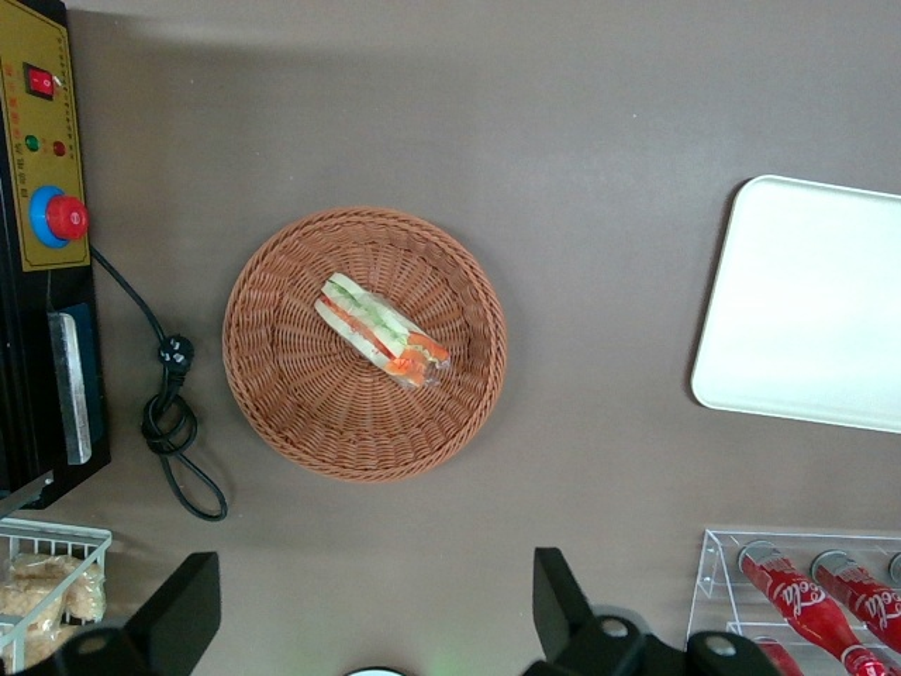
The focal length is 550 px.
Operator: If you stood in front of the camera, facing it, which way, left or right, would you turn your head to look straight at the round reddish-brown wicker basket seen at (282, 380)?
Robot: Right
Operator: Of the two upright gridlines in a rule-of-thirds overlay, which one, left or right, is closer to the cream-beige tray seen at (808, 303)?
Robot: Right
Operator: Which side of centre, right or left, is the only one the part of the cream-beige tray seen at (808, 303) is absent from?
Robot: Left
